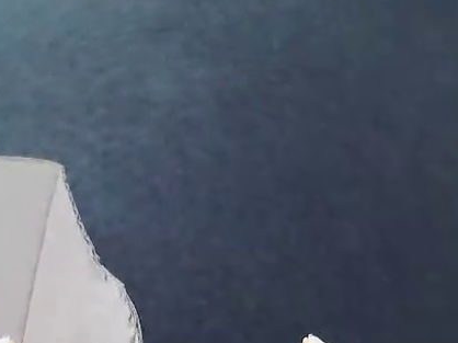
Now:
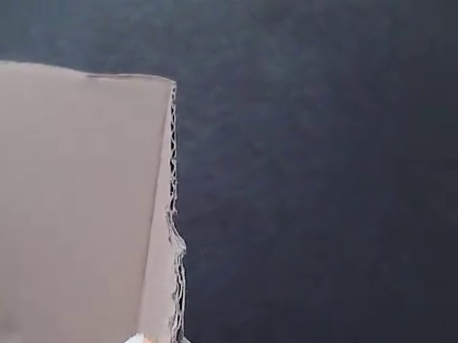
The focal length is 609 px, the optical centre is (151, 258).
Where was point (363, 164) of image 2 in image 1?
[256, 189]
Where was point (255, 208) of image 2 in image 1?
[139, 242]
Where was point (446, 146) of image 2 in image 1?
[349, 165]
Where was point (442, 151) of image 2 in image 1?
[344, 171]
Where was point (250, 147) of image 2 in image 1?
[134, 175]
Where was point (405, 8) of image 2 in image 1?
[309, 15]
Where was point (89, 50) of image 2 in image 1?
out of view
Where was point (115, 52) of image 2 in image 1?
out of view
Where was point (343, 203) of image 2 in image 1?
[234, 233]
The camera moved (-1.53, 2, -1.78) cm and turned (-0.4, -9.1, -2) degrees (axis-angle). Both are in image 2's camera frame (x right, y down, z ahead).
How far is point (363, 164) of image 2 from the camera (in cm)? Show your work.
Match in image 1: (256, 189)
Lens distortion: too large to triangulate
Depth by eye ≈ 37.5 cm
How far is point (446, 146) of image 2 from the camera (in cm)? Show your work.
Match in image 1: (349, 165)
Lens distortion: too large to triangulate
Depth by eye ≈ 37.0 cm
